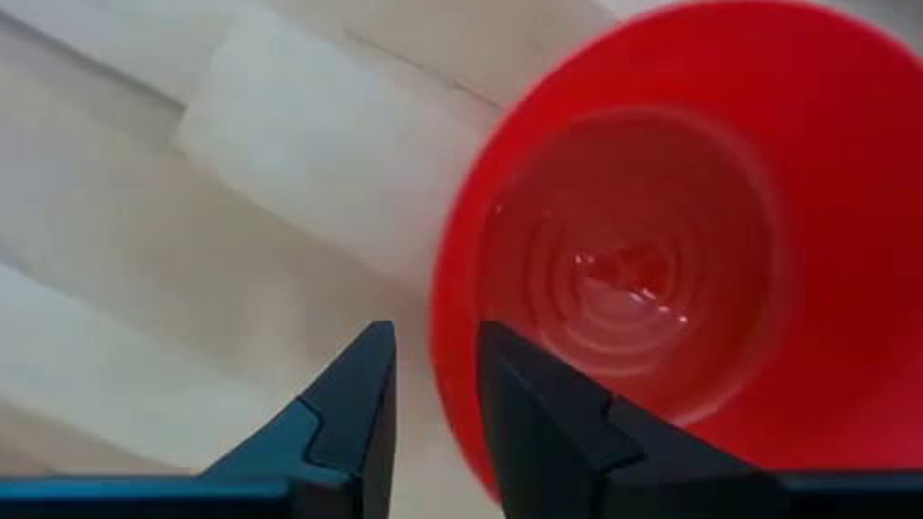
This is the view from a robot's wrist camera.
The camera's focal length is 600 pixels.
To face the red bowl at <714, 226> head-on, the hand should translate 7.6 centimetres right and 0.6 centimetres up.
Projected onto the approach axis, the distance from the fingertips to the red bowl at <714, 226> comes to 5.6 centimetres.
